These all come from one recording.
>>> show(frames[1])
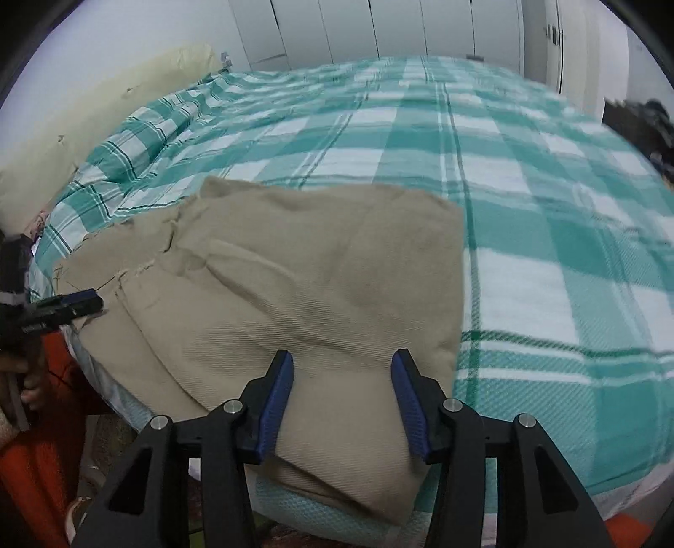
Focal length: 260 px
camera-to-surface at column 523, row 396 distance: 0.100 m
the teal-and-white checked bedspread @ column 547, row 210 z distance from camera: 0.186 m
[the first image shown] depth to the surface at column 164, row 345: 0.134 m
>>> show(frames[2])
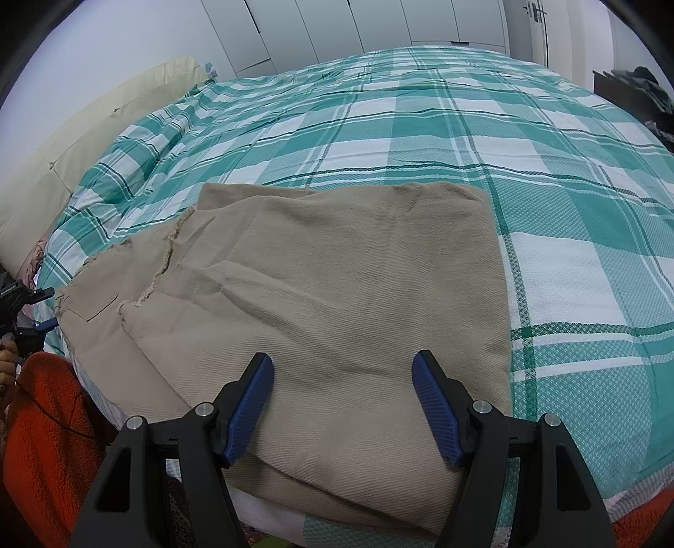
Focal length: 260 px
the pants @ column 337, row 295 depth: 0.141 m
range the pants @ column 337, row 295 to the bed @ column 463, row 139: 0.252 m
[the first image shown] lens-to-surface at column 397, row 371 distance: 0.104 m
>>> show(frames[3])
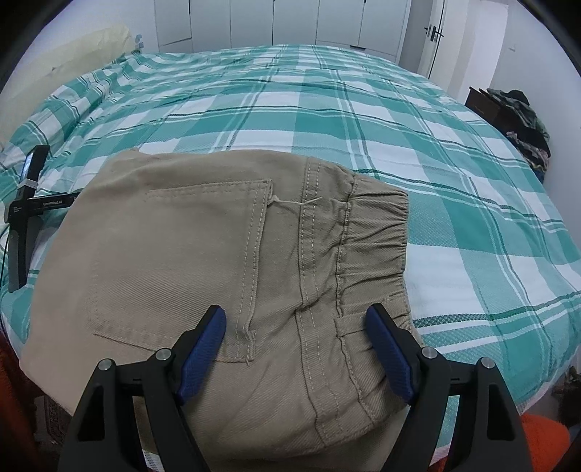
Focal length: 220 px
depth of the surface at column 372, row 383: 0.088 m
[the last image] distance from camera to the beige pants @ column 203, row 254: 0.128 m
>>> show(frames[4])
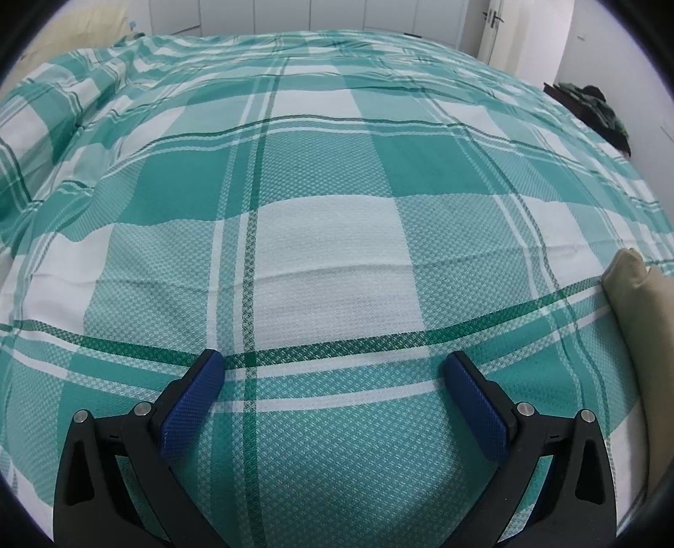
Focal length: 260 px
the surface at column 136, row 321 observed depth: 0.091 m
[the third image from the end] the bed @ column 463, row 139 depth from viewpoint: 0.243 m
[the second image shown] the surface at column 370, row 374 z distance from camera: 0.115 m
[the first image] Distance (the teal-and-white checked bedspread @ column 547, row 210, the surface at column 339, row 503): 0.284 m
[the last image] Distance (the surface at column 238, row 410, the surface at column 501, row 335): 0.111 m
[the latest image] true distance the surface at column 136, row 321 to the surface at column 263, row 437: 0.075 m
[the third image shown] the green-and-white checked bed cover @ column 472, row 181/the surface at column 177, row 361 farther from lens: the green-and-white checked bed cover @ column 472, row 181
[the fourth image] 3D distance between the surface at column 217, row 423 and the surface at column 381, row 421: 0.058 m
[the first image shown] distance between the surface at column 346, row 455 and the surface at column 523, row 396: 0.092 m
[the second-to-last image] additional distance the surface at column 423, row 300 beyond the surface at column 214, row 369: 0.056 m
